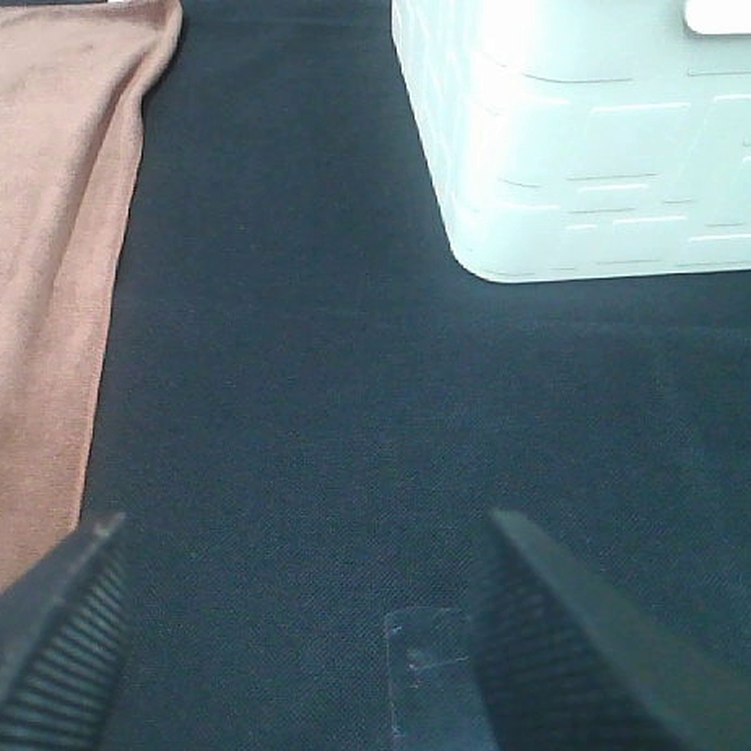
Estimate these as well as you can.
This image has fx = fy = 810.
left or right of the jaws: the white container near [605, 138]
right

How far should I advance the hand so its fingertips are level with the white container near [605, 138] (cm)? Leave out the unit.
26.0

